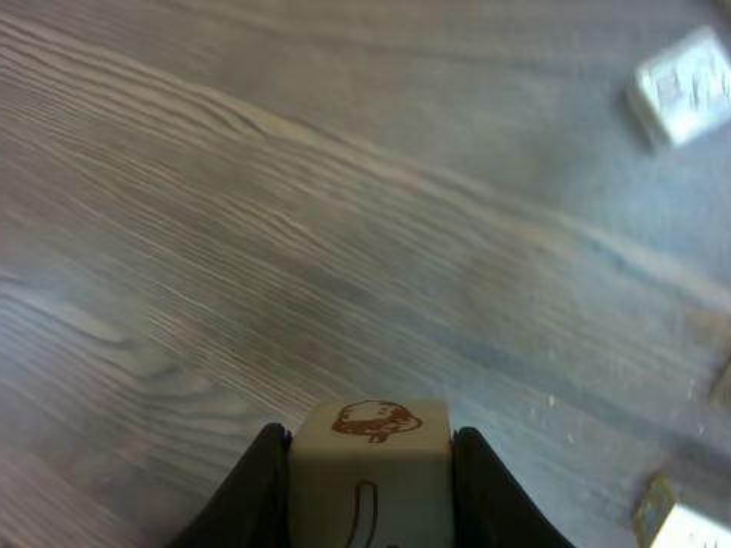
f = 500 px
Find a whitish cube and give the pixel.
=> (370, 442)
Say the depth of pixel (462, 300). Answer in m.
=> Around 0.243 meters
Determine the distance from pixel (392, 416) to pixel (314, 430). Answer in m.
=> Around 0.017 meters
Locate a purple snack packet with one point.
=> I don't see a purple snack packet.
